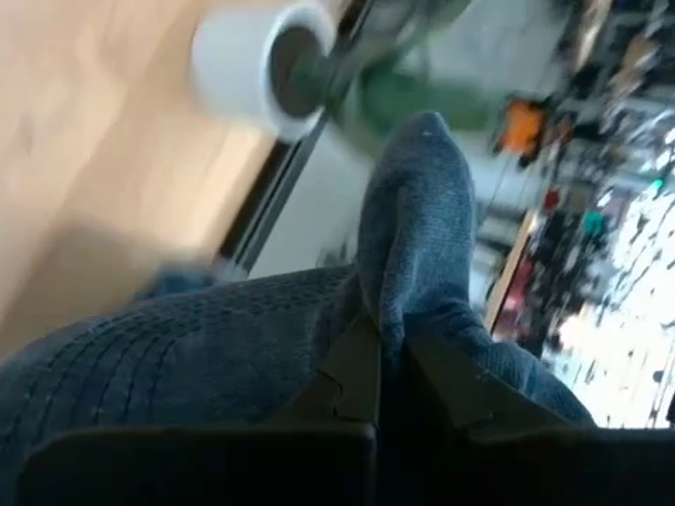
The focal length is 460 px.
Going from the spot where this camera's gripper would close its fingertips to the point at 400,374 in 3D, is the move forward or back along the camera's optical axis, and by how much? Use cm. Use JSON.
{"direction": "back", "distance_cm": 2.1}

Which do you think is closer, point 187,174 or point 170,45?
point 170,45

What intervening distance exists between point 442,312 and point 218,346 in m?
0.056

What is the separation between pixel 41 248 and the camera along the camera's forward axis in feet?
0.970

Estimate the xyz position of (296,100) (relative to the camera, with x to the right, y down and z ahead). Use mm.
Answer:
(-32, -117, 351)

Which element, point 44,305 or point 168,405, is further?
point 44,305

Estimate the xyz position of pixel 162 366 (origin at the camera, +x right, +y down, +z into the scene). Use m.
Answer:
(-0.042, 0.027, 0.110)

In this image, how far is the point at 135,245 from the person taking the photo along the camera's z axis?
35.7 centimetres

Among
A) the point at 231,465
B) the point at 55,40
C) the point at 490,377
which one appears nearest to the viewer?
the point at 231,465

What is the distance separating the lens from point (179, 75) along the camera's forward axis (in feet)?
1.126

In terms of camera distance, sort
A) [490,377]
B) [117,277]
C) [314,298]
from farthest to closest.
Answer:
1. [117,277]
2. [314,298]
3. [490,377]

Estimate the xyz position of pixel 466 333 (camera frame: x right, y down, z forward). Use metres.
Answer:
(0.028, 0.018, 0.100)

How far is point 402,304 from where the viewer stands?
0.324ft

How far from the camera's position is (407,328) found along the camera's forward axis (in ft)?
0.308

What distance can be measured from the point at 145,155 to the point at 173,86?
56mm

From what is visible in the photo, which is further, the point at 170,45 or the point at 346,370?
the point at 170,45

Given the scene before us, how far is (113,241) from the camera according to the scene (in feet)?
1.109

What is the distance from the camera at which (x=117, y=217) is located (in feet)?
1.101

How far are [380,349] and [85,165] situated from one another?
29.2 centimetres

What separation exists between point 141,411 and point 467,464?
76 millimetres

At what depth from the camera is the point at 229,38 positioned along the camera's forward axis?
326mm

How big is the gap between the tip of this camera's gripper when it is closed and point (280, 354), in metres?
0.026

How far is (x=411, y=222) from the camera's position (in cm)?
10.6

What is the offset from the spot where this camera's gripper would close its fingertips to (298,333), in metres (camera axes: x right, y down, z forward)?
(-0.021, 0.002, 0.010)

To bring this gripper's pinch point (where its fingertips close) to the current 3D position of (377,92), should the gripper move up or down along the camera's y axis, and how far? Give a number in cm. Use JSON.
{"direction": "up", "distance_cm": 12.1}

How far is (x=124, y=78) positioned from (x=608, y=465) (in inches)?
13.69

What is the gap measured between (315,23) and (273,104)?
2.91 inches
